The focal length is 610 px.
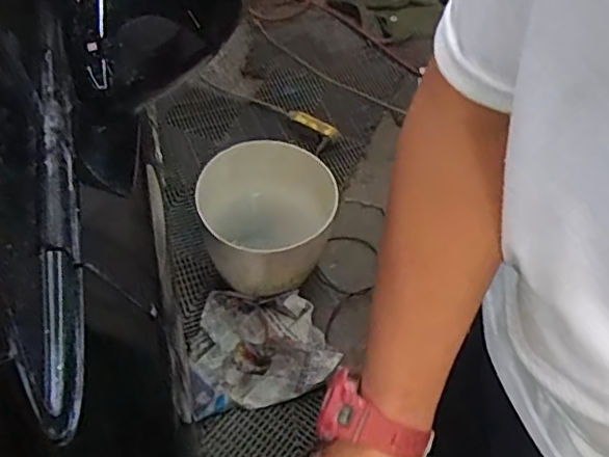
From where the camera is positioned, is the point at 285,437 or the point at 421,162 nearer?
the point at 421,162

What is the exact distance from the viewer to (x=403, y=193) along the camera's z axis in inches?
15.08

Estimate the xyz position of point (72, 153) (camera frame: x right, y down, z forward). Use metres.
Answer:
(-0.206, -0.067, 0.539)

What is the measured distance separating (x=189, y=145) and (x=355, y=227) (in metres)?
0.572

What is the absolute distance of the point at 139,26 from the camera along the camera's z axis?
525 mm

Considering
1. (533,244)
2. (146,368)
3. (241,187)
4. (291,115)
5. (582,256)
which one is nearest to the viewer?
(582,256)

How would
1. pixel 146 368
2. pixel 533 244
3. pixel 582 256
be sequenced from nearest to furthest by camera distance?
pixel 582 256 < pixel 533 244 < pixel 146 368

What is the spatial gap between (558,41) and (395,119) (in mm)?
1713

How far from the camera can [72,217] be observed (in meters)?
0.497

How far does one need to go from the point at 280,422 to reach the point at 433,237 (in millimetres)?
1059

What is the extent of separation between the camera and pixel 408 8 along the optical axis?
2.327 metres

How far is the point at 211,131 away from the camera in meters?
1.895

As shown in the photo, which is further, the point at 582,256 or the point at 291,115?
the point at 291,115

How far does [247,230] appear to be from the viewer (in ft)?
5.020

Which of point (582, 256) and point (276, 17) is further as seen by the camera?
point (276, 17)

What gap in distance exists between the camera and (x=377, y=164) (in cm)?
180.6

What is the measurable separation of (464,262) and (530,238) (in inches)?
1.73

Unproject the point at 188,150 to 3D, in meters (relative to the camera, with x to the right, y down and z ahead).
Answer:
(-0.353, -0.239, 1.849)

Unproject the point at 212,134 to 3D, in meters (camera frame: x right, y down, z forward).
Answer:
(-0.287, -0.294, 1.896)

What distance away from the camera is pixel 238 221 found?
1.508 m

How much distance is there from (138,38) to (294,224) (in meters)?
1.094

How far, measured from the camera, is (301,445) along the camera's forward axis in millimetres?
1319

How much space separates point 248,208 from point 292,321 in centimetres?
30.1
